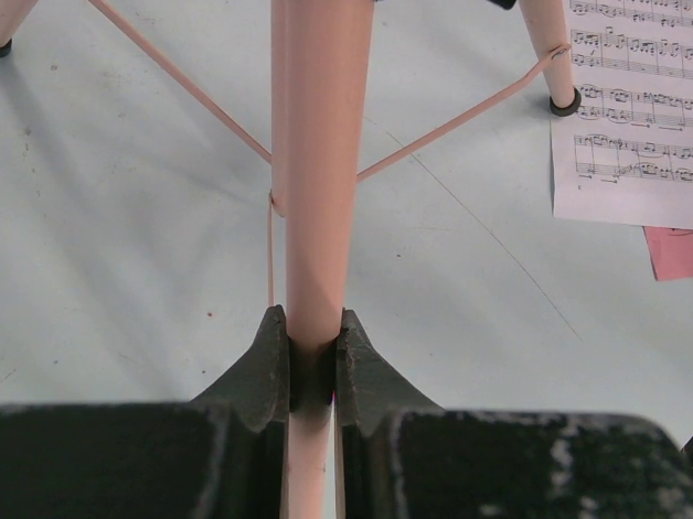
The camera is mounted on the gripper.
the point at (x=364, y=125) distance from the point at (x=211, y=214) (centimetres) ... 11.9
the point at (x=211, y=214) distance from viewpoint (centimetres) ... 29.8
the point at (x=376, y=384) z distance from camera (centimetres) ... 8.8
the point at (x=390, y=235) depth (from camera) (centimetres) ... 31.3
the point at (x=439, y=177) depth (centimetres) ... 32.5
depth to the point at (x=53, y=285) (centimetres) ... 27.5
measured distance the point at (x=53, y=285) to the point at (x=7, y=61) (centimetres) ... 15.3
